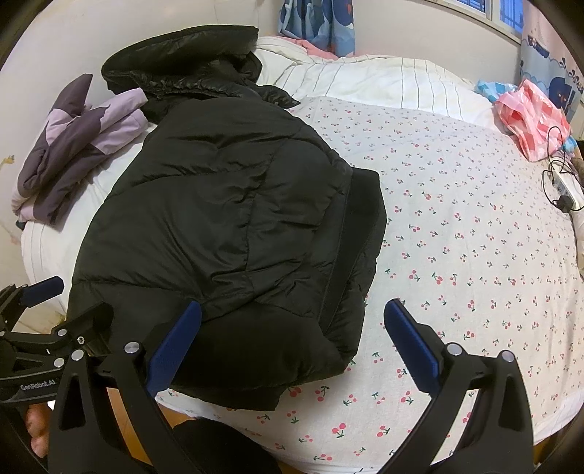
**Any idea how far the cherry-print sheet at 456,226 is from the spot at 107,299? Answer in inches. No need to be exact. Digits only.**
17

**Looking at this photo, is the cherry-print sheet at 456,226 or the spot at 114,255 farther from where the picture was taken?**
cherry-print sheet at 456,226

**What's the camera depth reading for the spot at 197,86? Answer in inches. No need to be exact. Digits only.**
16

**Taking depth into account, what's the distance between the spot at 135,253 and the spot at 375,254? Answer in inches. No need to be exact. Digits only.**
9

